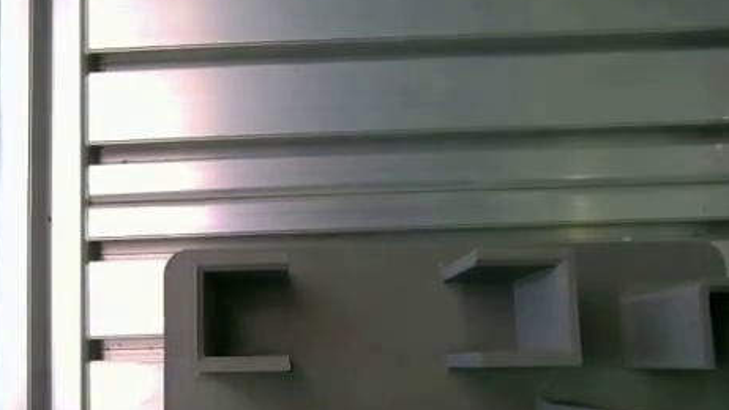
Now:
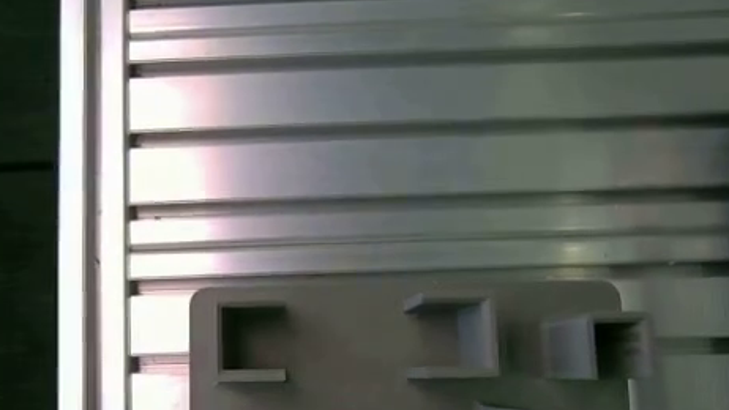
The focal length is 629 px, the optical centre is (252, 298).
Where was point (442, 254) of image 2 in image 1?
[491, 207]
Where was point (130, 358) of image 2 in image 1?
[89, 342]
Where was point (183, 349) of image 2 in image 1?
[157, 330]
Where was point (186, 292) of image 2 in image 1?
[161, 256]
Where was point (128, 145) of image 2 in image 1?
[87, 69]
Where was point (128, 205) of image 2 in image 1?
[87, 146]
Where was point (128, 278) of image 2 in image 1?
[87, 238]
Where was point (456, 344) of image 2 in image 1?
[513, 323]
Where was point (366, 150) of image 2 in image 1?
[393, 74]
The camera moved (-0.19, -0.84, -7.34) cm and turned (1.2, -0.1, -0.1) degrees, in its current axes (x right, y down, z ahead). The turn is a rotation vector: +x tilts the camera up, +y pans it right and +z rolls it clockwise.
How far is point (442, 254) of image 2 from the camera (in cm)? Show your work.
Match in image 1: (491, 207)
Lens distortion: small
Without the rotation = (491, 207) rotated by (-1.2, 0.1, 0.1) degrees = (492, 221)
Shift in x = 492 - 442 = 50 px
Pixels from centre = 492 - 252 = 240 px
Depth = (focal length × move right - pixels from centre × move ahead) / shift = (629 × (-0.19) - 240 × (-7.34)) / 50 = (-119.51 - (-1761.6)) / 50 = 1642.09 / 50 = 32.8 cm
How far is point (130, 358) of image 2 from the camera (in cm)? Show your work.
Match in image 1: (89, 342)
Lens distortion: small
Without the rotation = (89, 342) rotated by (-1.2, 0.1, 0.1) degrees = (90, 355)
Shift in x = 90 - 130 = -40 px
Pixels from centre = 90 - 252 = -162 px
Depth = (focal length × move right - pixels from centre × move ahead) / shift = (629 × (-0.19) - (-162) × (-7.34)) / (-40) = (-119.51 - 1189.08) / (-40) = -1308.59 / (-40) = 32.7 cm
